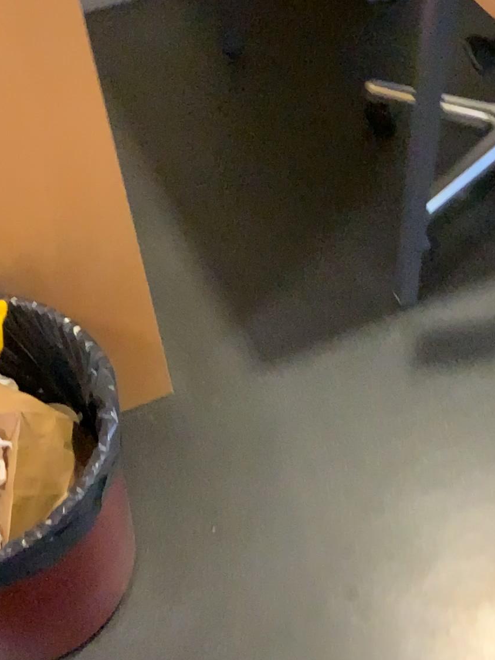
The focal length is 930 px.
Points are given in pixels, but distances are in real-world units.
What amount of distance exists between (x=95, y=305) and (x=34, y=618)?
0.40 meters

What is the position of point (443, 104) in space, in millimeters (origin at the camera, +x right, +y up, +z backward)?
(362, 418, -1702)

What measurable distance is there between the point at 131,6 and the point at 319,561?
1.35 meters

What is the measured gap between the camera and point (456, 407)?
1426mm

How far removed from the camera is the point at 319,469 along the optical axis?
1.38m

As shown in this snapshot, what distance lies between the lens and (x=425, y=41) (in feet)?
3.86

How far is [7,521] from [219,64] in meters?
1.22

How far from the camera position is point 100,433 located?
3.51 feet

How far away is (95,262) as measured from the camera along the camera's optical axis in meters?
1.21

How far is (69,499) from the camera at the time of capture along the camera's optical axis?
104 centimetres

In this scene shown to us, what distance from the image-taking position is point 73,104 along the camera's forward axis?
1005 mm

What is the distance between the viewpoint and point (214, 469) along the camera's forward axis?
1396 millimetres

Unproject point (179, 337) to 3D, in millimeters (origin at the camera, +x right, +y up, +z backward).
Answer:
(-111, -11, -1545)

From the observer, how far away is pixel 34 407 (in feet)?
3.49

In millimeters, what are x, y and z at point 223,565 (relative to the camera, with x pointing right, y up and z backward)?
(-33, -327, -1303)

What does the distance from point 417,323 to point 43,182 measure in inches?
27.6
